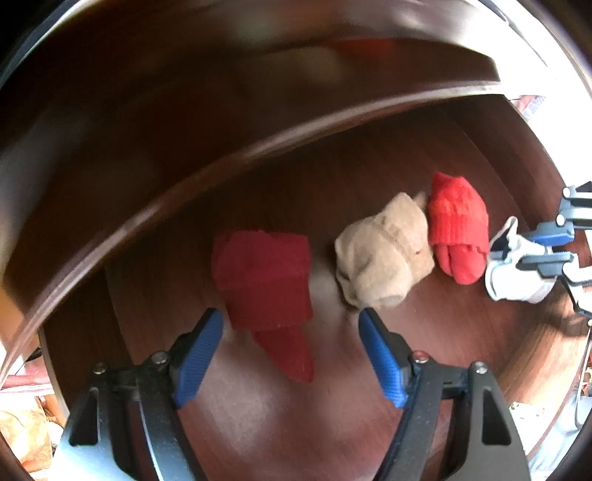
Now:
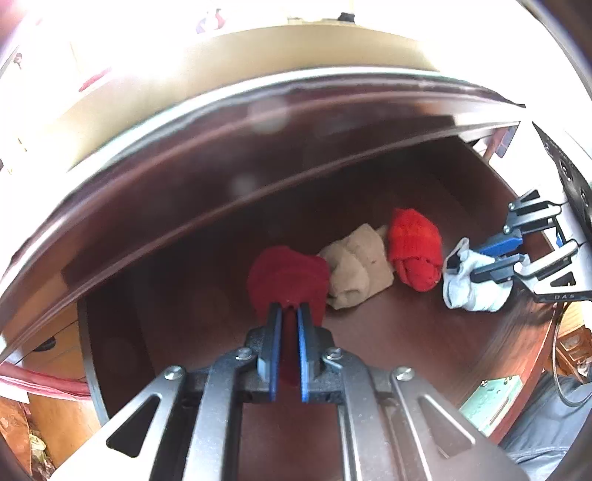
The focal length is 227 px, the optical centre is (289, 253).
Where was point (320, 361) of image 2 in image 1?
on the gripper
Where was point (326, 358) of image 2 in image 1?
on the gripper
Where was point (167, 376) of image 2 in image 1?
on the gripper
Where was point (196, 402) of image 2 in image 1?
on the gripper
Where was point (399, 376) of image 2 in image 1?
on the gripper
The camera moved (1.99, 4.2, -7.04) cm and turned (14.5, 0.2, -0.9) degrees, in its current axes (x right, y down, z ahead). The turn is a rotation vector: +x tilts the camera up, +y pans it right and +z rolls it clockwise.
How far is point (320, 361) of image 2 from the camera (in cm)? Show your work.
Same point in image 1: it moves with the camera, so can't triangulate
Depth by eye ≈ 8.0 cm
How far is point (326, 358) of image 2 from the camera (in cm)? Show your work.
Same point in image 1: it moves with the camera, so can't triangulate
Depth by eye ≈ 7.9 cm
